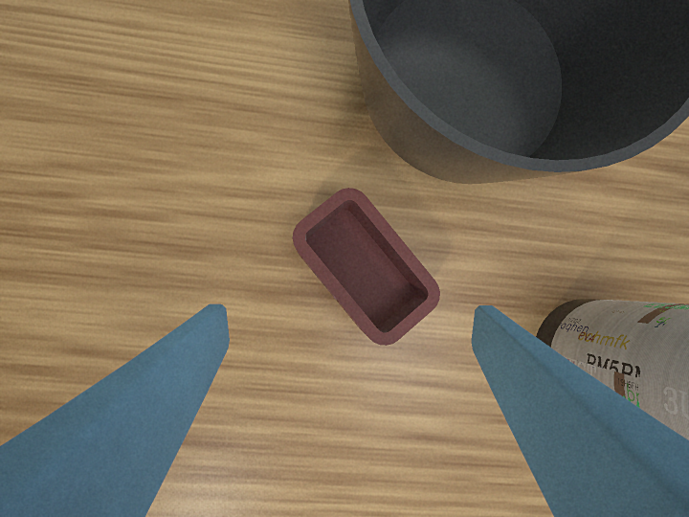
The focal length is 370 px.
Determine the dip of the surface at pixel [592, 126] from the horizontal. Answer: 77°
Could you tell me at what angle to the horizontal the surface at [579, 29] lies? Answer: 77°
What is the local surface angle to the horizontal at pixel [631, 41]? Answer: 77°
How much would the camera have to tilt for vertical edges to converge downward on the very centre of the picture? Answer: 6°
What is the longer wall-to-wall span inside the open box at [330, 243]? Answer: 62 mm
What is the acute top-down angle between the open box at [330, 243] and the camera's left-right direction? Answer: 50°
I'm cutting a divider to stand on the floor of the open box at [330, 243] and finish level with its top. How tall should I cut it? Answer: 24 mm
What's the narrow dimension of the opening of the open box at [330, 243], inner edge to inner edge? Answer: 31 mm
